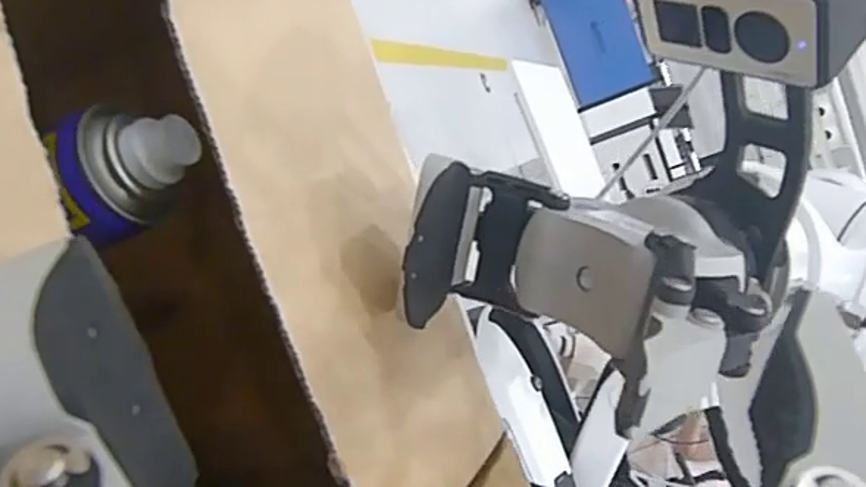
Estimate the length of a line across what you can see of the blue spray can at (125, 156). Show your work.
Physical size ≈ 3.8 cm
Edge pixels: (110, 109), (148, 224)
Size in the image = √((148 - 110)² + (224 - 109)²) = 121 px
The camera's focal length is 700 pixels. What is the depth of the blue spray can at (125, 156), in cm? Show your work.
Depth = focal length × physical size / size in the image = 700 × 3.8 / 121 = 22.0 cm
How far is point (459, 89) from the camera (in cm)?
350.2
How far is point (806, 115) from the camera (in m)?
0.241
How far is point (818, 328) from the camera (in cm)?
10.8
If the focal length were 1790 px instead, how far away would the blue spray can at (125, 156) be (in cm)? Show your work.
Depth = focal length × physical size / size in the image = 1790 × 3.8 / 121 = 56.2 cm
